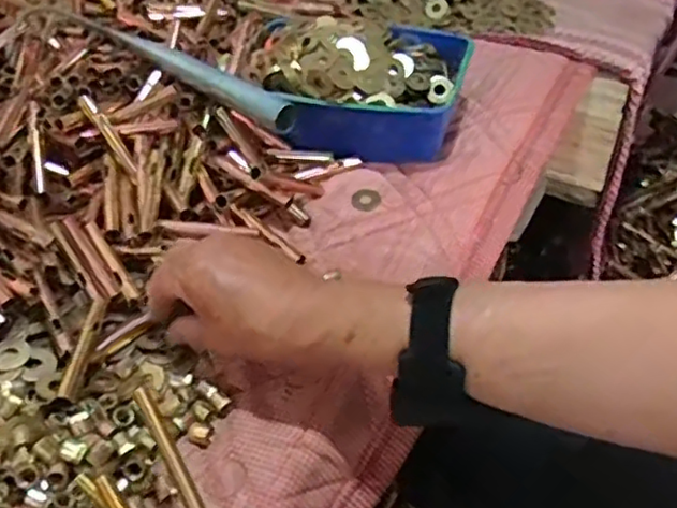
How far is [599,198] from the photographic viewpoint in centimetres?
85.2

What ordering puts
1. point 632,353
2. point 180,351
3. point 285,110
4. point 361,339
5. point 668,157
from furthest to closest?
point 668,157
point 285,110
point 180,351
point 361,339
point 632,353

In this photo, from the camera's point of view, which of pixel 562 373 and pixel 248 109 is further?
pixel 248 109

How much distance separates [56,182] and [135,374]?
0.203 metres

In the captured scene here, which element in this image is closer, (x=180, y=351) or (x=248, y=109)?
(x=180, y=351)

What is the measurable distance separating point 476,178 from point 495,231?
5.5 cm

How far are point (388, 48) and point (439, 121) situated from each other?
111 mm

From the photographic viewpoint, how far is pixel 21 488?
1.254ft

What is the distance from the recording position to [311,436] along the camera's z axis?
43.4cm

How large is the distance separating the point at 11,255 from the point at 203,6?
0.418 meters

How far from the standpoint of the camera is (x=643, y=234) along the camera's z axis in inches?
42.76

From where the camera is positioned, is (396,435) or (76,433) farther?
(396,435)

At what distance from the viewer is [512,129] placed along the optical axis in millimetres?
661

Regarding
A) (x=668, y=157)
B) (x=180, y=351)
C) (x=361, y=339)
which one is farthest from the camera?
(x=668, y=157)

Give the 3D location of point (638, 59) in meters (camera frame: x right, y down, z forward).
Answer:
(0.324, -0.210, 0.772)

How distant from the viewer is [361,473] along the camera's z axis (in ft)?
1.489

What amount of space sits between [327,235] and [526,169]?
0.631 ft

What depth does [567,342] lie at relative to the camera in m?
0.342

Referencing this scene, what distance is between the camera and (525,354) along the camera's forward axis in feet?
1.160

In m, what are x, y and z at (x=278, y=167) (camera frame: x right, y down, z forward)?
(-0.052, -0.076, 0.624)

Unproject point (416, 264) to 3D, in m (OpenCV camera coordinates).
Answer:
(0.059, 0.008, 0.538)

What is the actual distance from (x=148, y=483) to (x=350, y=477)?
12.2 cm

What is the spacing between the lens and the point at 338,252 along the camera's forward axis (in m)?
0.554
